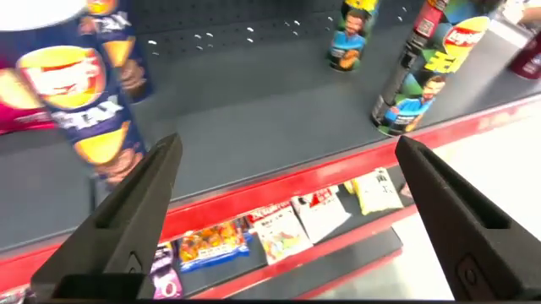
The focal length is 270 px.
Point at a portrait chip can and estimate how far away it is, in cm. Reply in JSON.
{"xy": [453, 20], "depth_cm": 28.9}
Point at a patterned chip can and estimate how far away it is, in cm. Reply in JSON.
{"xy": [348, 62], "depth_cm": 48.9}
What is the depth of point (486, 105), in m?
0.47
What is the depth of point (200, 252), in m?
0.65
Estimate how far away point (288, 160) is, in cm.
36.2
